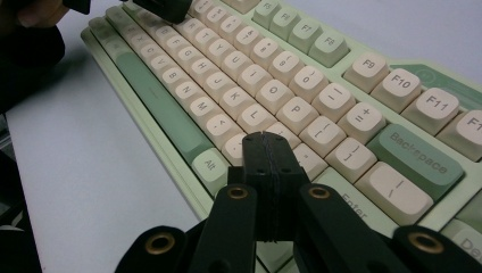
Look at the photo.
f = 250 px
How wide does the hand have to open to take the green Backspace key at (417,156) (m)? ~0.018 meters.
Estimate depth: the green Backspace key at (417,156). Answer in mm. ~110 millimeters.
